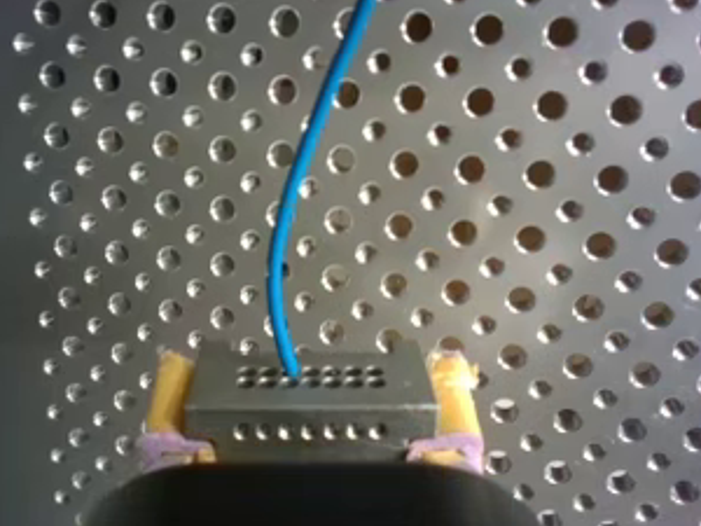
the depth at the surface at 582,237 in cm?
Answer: 21.6
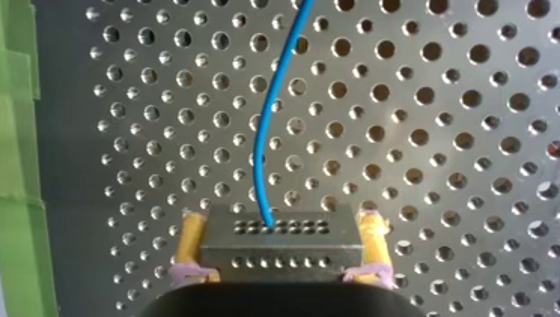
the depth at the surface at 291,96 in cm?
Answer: 22.2
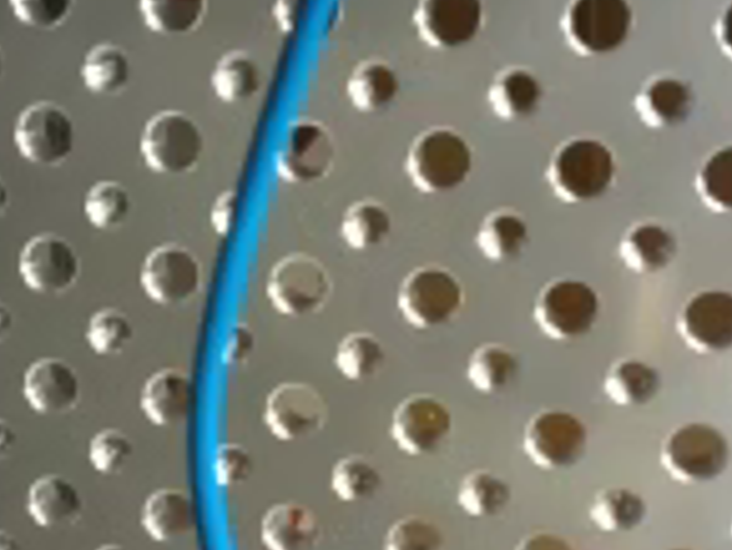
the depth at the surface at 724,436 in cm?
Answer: 22.0
